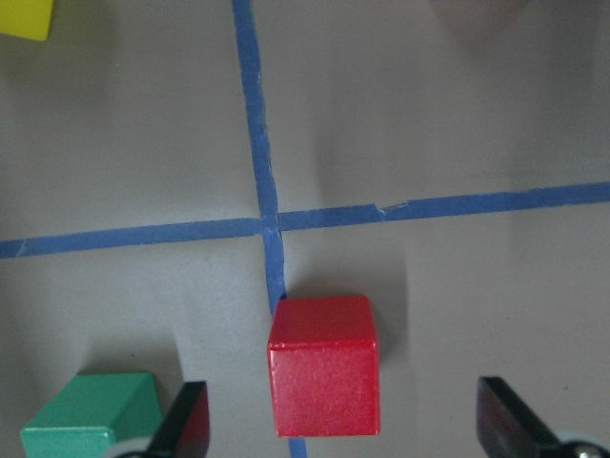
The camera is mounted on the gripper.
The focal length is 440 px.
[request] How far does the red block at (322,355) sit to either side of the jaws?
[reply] 0.5 centimeters to the left
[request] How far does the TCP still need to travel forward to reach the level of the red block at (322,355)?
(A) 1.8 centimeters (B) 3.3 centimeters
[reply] (B)
